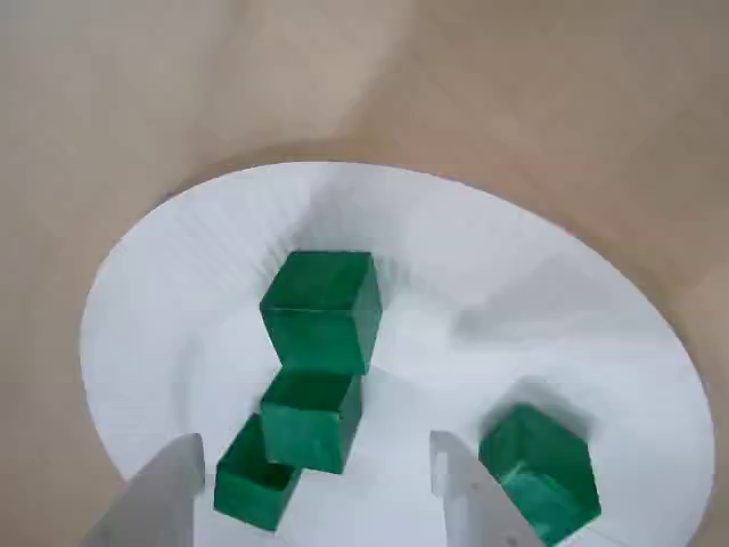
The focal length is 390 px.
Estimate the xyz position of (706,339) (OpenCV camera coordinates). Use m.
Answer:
(0.091, 0.010, 0.095)

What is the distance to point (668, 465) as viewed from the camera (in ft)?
0.341

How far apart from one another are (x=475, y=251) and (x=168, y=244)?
0.275ft

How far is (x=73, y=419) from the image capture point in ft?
0.565

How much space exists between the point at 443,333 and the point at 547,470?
0.041 meters

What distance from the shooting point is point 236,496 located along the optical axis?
0.420 feet

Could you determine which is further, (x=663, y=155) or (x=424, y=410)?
(x=424, y=410)

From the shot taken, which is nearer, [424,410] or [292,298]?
[292,298]

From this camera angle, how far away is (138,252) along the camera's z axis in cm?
11.7

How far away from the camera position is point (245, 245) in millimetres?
109

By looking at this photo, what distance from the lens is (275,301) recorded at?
0.297 feet

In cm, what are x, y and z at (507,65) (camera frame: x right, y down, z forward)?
(3.7, -5.0, 8.4)

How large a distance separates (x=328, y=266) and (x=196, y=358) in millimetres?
67

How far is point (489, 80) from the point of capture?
8.6 centimetres

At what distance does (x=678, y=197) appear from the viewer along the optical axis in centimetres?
8.7

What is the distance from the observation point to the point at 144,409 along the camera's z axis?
0.151 metres

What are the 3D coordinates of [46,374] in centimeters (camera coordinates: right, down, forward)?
(-11.7, 3.1, 16.2)

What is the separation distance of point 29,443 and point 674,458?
25.2 cm

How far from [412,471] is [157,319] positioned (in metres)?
0.101

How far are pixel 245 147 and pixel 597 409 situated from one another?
0.116 meters
